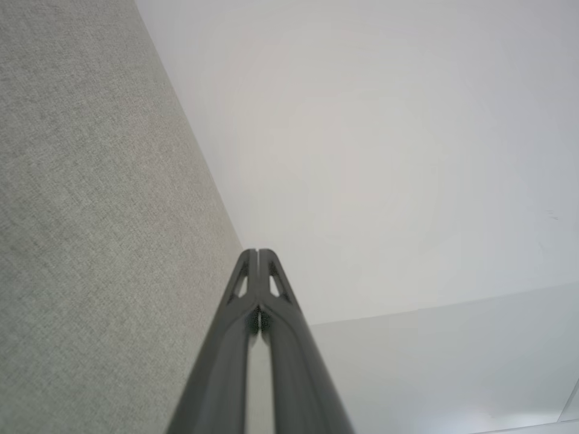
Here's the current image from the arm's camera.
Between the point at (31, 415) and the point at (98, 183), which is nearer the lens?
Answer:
the point at (31, 415)
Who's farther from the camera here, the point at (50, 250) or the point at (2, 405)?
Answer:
the point at (50, 250)
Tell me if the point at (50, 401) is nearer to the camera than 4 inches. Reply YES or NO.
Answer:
NO
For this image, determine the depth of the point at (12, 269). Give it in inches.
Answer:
5.0 inches
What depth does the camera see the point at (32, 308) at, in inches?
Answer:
5.2 inches
